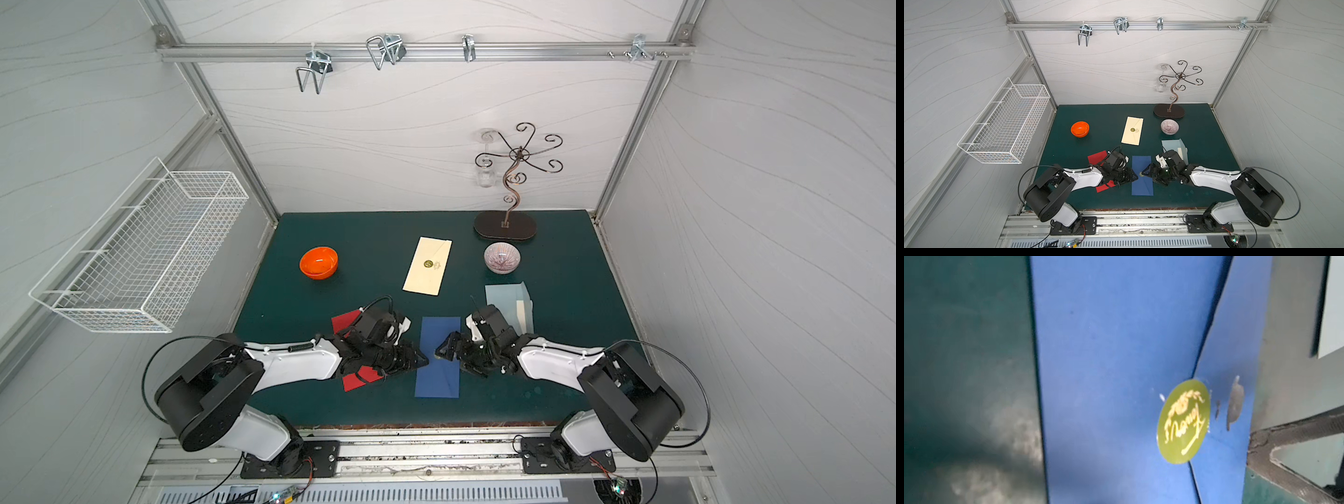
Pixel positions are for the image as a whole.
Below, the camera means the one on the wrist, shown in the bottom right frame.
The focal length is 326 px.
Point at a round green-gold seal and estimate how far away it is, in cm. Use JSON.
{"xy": [1183, 429], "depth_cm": 12.6}
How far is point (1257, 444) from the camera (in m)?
0.17
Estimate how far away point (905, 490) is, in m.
0.07
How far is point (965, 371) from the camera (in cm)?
6.8
